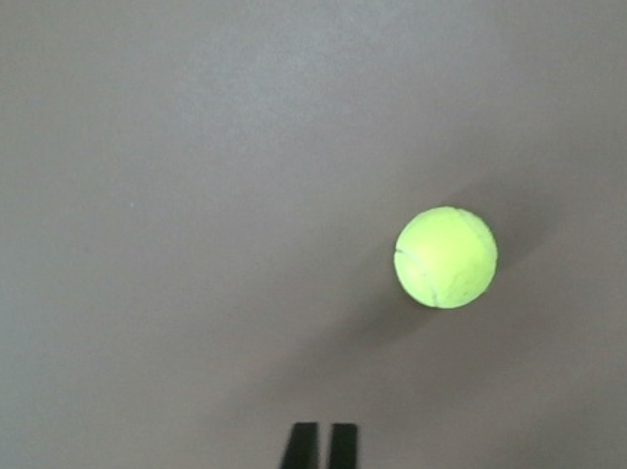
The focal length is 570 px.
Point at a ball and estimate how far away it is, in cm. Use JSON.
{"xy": [445, 257], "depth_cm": 35.0}
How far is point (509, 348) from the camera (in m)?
0.412
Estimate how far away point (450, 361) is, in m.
0.413
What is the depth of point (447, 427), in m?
0.422
